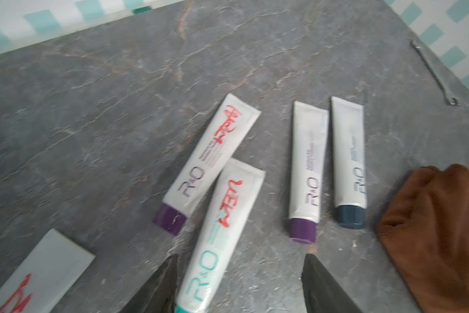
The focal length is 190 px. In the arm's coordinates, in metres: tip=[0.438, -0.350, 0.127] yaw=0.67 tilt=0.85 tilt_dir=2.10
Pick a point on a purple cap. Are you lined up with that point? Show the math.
Purple cap: pixel (300, 226)
Going straight down, the gripper lands at: (223, 258)
Offset right in the image ≈ 0.075 m
Offset up in the image ≈ 0.026 m
Image right, in the arm's axes = (cos(yaw), sin(yaw)) = (cos(0.67), sin(0.67)) = (0.784, 0.621)
Image up, in the arm's axes = (-sin(yaw), cos(yaw)) = (-0.621, 0.784)
Move = offset right × image right + offset up × image up = 0.075 × (0.784, 0.621) + 0.026 × (-0.621, 0.784) = (0.043, 0.067) m
Goal = tip + move = (0.438, -0.350) + (0.043, 0.067) = (0.481, -0.283) m
Length of the move = √(0.043² + 0.067²) = 0.080 m
Lined up (within 0.02 m)? 0.080 ≥ 0.02, so no
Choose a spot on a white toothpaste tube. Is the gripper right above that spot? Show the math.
White toothpaste tube: pixel (235, 116)
Going straight down, the gripper lands at: (223, 258)
Offset right in the image ≈ 0.011 m
Offset up in the image ≈ 0.143 m
Image right, in the arm's axes = (cos(yaw), sin(yaw)) = (cos(0.67), sin(0.67)) = (0.784, 0.621)
Image up, in the arm's axes = (-sin(yaw), cos(yaw)) = (-0.621, 0.784)
Move = offset right × image right + offset up × image up = 0.011 × (0.784, 0.621) + 0.143 × (-0.621, 0.784) = (-0.080, 0.119) m
Goal = tip + move = (0.438, -0.350) + (-0.080, 0.119) = (0.358, -0.231) m
Length of the move = √((-0.080)² + 0.119²) = 0.143 m
Lined up (within 0.02 m)? 0.143 ≥ 0.02, so no
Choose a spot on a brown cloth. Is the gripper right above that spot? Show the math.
Brown cloth: pixel (444, 238)
Going straight down, the gripper lands at: (223, 258)
Offset right in the image ≈ 0.247 m
Offset up in the image ≈ 0.014 m
Image right, in the arm's axes = (cos(yaw), sin(yaw)) = (cos(0.67), sin(0.67)) = (0.784, 0.621)
Image up, in the arm's axes = (-sin(yaw), cos(yaw)) = (-0.621, 0.784)
Move = offset right × image right + offset up × image up = 0.247 × (0.784, 0.621) + 0.014 × (-0.621, 0.784) = (0.185, 0.164) m
Goal = tip + move = (0.438, -0.350) + (0.185, 0.164) = (0.623, -0.186) m
Length of the move = √(0.185² + 0.164²) = 0.247 m
Lined up (within 0.02 m)? 0.247 ≥ 0.02, so no
